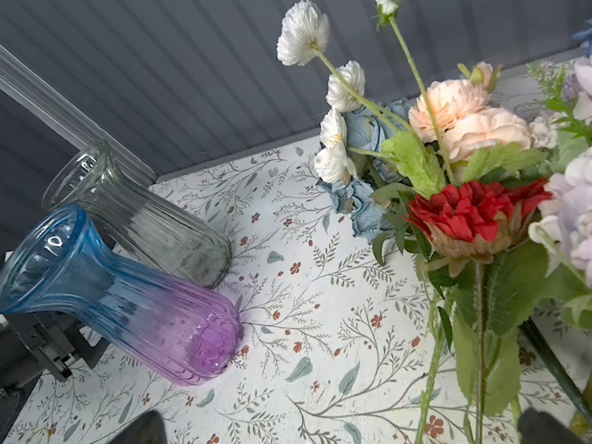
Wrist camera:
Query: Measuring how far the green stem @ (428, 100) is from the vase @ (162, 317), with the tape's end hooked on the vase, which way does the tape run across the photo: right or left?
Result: right
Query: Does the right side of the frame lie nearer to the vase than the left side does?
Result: no
